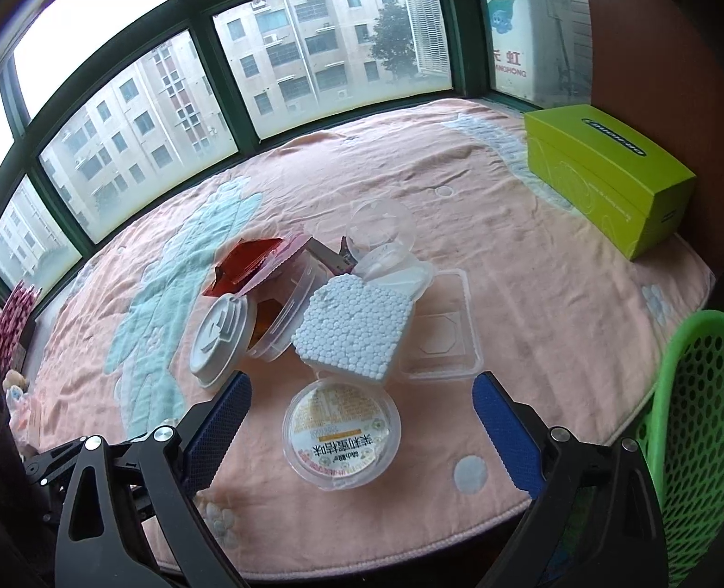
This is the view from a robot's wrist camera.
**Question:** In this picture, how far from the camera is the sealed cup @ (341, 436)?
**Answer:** 14.6 cm

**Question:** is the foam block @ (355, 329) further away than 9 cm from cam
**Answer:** yes

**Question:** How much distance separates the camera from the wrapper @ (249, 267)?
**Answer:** 23.3 cm

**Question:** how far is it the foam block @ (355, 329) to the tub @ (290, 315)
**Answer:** 4.6 cm

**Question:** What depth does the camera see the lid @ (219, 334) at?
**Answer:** 19.1 cm

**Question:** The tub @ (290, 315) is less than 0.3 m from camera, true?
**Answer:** yes

